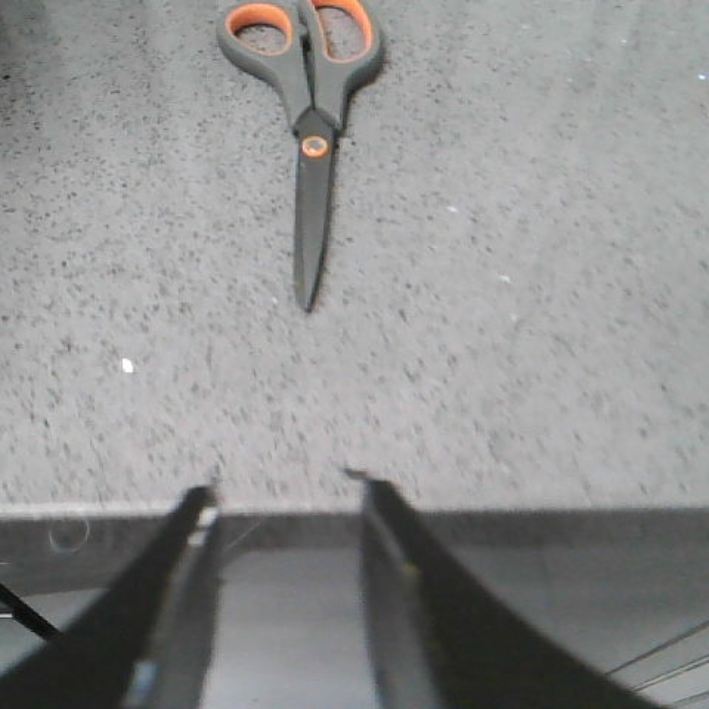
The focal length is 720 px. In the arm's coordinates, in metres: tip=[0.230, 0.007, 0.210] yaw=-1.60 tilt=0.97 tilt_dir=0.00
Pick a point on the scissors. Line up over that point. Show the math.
Scissors: pixel (315, 84)
Where the gripper would land: (314, 668)
Gap right in the picture ~ 0.013 m
Gap up in the picture ~ 0.244 m
Picture right, in the arm's axes = (cos(yaw), sin(yaw)) = (cos(-1.60), sin(-1.60)) = (-0.029, -1.000)
Picture up, in the arm's axes = (-sin(yaw), cos(yaw)) = (1.000, -0.029)
Move = gap right * picture right + gap up * picture up = 0.013 * (-0.029, -1.000) + 0.244 * (1.000, -0.029) = (0.244, -0.020) m
Target = tip + move = (0.230, 0.007) + (0.244, -0.020) = (0.474, -0.013) m
Length of the move = sqrt(0.244**2 + (-0.020)**2) = 0.245 m
Lined up before the move (within 0.02 m)? 0.245 >= 0.02, so no
